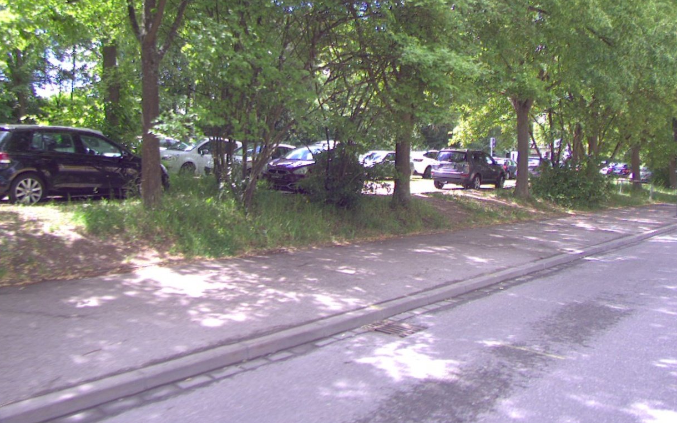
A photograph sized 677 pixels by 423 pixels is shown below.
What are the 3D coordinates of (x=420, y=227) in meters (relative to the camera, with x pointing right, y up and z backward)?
(1.82, -0.34, -13.01)

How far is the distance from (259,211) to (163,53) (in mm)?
3246

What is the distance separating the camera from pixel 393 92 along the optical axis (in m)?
8.92

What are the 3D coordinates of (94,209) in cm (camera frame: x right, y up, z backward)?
(-399, 1, -860)

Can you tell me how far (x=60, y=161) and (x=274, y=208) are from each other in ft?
13.9

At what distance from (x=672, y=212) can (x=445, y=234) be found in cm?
1476

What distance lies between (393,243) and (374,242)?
377 mm

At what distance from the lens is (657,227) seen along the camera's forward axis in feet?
56.1

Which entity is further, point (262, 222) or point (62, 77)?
point (62, 77)

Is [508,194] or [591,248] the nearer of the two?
[591,248]

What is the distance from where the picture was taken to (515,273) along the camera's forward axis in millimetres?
8982

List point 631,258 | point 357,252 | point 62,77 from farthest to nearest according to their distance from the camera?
1. point 62,77
2. point 631,258
3. point 357,252

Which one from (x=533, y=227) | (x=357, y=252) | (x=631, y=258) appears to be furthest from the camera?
(x=533, y=227)

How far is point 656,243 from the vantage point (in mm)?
13786

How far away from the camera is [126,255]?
7221mm

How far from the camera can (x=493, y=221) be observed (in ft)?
51.5

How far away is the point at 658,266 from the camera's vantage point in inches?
405

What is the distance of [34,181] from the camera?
9.26 meters

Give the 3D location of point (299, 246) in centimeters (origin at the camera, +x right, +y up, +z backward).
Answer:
(-68, -57, -937)

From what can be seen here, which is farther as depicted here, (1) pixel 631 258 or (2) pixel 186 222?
(1) pixel 631 258

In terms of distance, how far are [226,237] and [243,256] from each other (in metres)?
0.67

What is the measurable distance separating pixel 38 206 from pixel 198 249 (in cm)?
319

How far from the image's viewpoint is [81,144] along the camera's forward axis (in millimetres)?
10034
